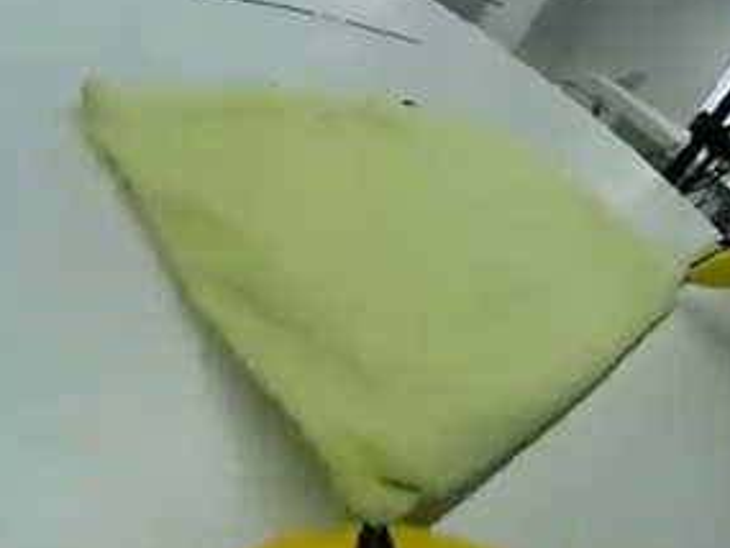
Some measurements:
Of the yellow garment @ column 385, row 275 and the spot at column 126, row 428, the camera is closer to the spot at column 126, row 428.
A string stretched from the spot at column 126, row 428 to the yellow garment @ column 385, row 275 would measure 11.8 cm.
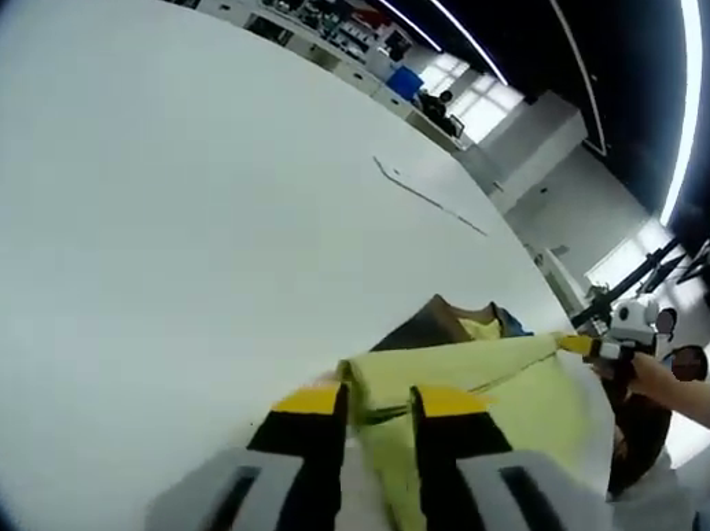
Of the pale yellow-green garment @ column 501, row 375 and the white table @ column 170, row 217, the camera is closer to the white table.
A string stretched from the white table @ column 170, row 217 to the pale yellow-green garment @ column 501, row 375 would measure 26.5 cm.
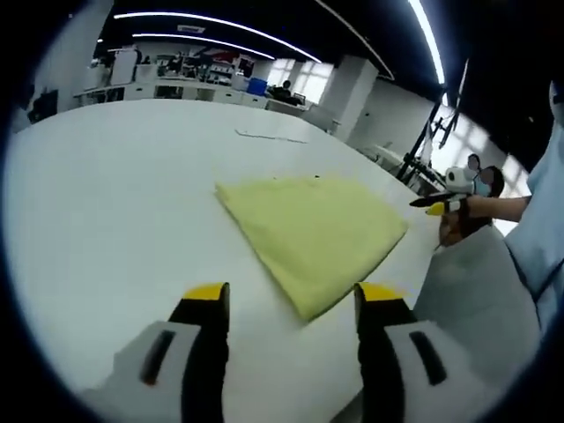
Of the spot at column 167, row 256 and the spot at column 408, row 107, the camera is closer to the spot at column 167, row 256.
A string stretched from the spot at column 167, row 256 to the spot at column 218, row 82 would measure 684.6 cm.
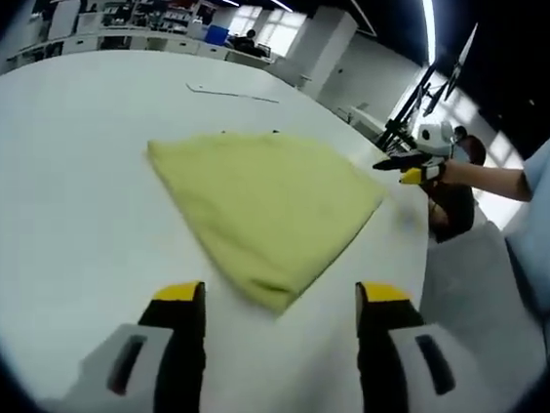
Of the folded garment @ column 264, row 208 and the spot at column 172, row 266, the camera is closer to the spot at column 172, row 266.
A string stretched from the spot at column 230, row 157 to the folded garment @ column 264, row 208 would measure 8.5 cm.
